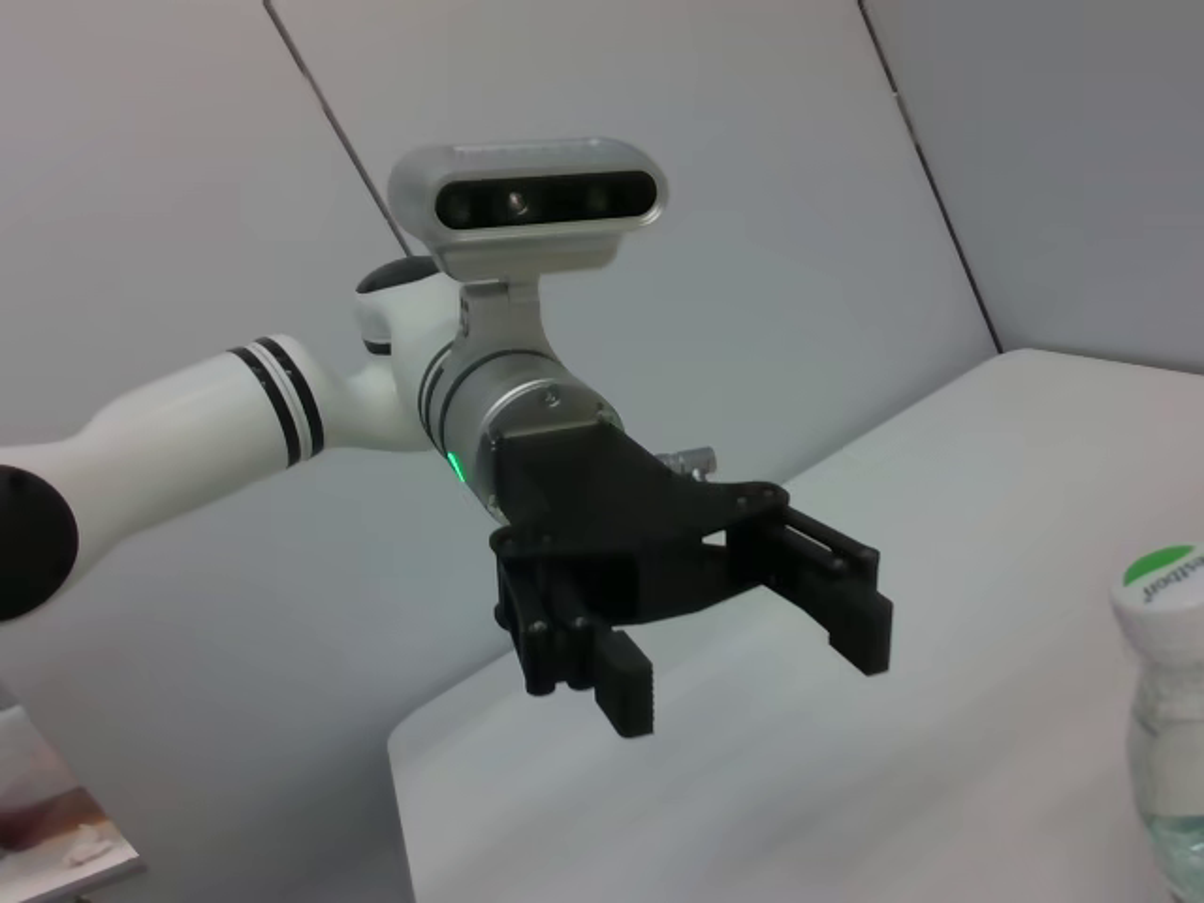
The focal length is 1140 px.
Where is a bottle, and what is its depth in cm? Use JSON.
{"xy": [1159, 591], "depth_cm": 28.9}
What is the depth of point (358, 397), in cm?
50.5
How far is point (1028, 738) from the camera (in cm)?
53.6
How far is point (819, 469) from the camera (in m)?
0.927
